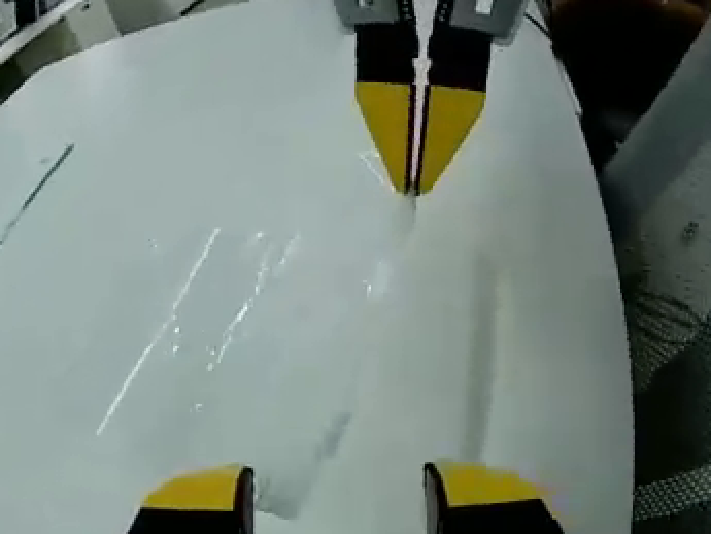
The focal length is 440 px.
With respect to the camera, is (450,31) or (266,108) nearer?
(450,31)

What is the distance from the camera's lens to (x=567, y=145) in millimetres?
304

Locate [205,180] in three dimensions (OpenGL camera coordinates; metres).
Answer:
(-0.127, 0.074, -0.350)

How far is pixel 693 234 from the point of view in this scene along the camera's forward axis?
199 mm

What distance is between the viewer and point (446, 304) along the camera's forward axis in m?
0.238

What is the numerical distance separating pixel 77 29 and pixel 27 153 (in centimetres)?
267.4

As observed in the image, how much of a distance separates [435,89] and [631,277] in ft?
0.641

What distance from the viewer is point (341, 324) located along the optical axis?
0.241 m

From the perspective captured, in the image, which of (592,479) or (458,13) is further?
(592,479)

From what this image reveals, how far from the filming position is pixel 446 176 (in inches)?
11.86

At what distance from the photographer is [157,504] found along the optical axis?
81 millimetres

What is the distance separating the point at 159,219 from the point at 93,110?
358mm

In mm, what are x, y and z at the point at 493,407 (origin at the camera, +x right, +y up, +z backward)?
(67, -68, -197)

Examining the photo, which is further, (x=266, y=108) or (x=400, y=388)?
(x=266, y=108)

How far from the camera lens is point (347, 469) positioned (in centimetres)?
19.1

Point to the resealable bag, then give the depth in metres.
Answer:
(279, 310), 0.254 metres

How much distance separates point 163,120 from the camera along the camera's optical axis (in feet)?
1.452

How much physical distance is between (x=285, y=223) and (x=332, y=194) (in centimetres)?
4.0
